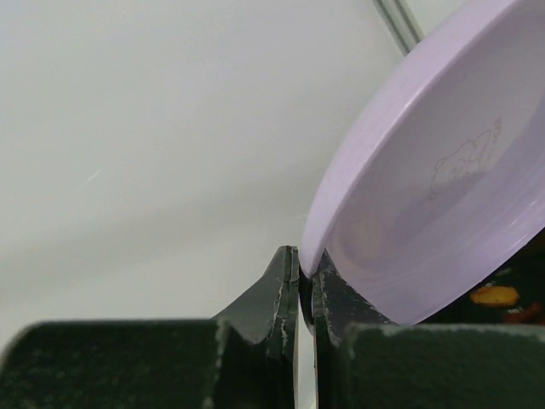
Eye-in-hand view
Compute the depth of the spot at 377,297 in camera coordinates. A rough figure will do. Tell me briefly.
=> Approximately 19cm.
What's the as-the-crow-flies distance from the spot at 374,126 to the spot at 433,294? A rough figure will do. Answer in a sentence.
=> It's about 16cm.
Which is at less depth: the spot at 426,290 or the spot at 253,314? Answer in a sentence.
=> The spot at 253,314 sits closer.
